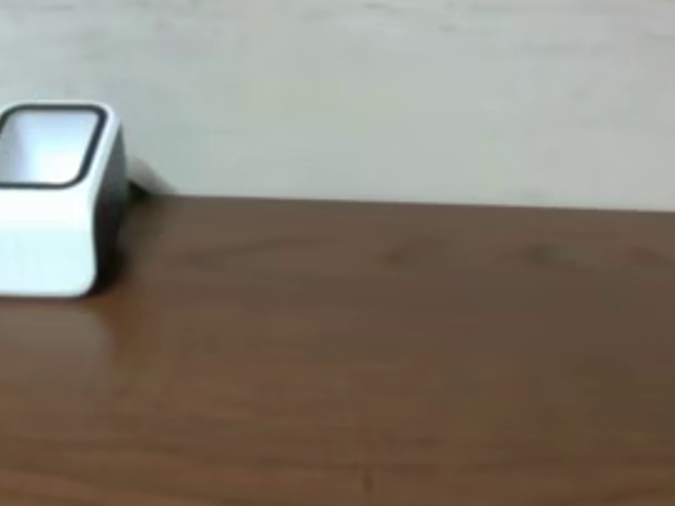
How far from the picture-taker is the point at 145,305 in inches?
18.77

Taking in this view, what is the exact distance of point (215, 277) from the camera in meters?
0.506

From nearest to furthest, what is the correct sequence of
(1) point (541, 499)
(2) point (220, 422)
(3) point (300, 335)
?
(1) point (541, 499) → (2) point (220, 422) → (3) point (300, 335)

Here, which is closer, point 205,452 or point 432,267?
point 205,452

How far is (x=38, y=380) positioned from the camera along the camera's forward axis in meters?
0.408

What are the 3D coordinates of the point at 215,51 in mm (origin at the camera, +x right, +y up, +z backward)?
(-85, 138, -568)

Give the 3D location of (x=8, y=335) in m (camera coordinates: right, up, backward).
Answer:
(-0.185, -0.046, -0.445)

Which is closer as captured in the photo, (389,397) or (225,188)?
(389,397)

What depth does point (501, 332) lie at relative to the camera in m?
0.450

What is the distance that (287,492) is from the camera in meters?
0.337

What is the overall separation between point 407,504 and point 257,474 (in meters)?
0.066

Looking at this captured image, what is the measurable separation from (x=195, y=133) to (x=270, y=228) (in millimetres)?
93

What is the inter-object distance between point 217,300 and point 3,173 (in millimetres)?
147

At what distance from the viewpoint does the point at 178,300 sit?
1.585 ft

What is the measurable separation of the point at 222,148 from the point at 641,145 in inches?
11.68

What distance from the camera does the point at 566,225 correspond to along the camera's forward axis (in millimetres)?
574

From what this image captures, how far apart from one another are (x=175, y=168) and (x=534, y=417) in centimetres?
34.2

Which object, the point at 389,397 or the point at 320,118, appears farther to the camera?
the point at 320,118

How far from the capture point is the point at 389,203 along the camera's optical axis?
0.610 meters

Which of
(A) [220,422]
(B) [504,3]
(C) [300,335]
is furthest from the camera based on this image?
(B) [504,3]

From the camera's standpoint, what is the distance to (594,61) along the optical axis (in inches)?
21.78

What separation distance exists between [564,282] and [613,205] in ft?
0.407

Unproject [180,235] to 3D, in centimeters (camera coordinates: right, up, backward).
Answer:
(-10.9, 1.1, -56.1)
